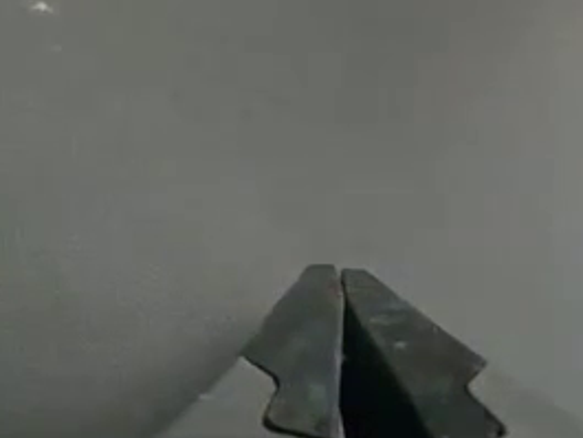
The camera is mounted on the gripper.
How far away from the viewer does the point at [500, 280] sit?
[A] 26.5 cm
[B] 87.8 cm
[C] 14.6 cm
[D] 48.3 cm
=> C
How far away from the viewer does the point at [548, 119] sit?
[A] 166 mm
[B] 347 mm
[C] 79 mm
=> A
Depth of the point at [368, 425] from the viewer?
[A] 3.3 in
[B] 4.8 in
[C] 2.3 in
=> A
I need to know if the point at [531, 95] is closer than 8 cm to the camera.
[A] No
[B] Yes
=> A
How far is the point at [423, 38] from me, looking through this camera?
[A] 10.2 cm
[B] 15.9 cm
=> B
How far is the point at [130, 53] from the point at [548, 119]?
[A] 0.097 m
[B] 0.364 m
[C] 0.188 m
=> A
